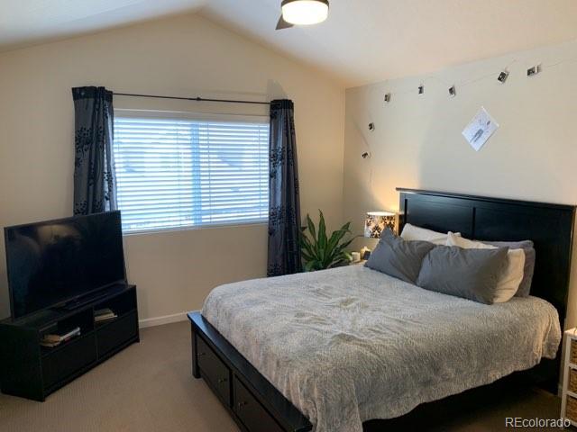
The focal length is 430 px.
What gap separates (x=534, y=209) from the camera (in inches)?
116

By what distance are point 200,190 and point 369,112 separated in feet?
6.39

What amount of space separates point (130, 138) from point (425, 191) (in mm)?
2717

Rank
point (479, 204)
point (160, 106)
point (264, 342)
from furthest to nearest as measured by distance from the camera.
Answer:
point (160, 106) > point (479, 204) > point (264, 342)

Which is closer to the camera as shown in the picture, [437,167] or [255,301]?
[255,301]

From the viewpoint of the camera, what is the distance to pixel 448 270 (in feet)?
9.73

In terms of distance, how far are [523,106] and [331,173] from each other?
2.31m

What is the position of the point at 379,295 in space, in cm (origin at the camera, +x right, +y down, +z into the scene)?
(62, 55, 297)

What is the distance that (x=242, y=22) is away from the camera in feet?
13.2

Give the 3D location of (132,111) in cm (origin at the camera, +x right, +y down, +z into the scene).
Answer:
(-141, -95, 391)

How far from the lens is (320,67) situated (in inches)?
181

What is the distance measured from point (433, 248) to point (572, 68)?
4.82 feet

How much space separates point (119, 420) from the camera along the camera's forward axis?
2699mm

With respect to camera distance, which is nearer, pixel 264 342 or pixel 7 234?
pixel 264 342

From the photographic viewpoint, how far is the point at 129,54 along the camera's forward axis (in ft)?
12.6

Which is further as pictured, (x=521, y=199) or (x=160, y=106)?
(x=160, y=106)

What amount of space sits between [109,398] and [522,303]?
2823 mm

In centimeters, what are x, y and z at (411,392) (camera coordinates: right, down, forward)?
(63, 91, 221)

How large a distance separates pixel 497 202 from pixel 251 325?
2.02 meters

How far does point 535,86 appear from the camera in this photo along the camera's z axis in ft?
9.69

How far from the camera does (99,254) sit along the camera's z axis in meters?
3.54

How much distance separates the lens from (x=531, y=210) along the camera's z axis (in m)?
2.97

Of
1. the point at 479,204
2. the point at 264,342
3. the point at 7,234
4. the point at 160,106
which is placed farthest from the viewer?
the point at 160,106
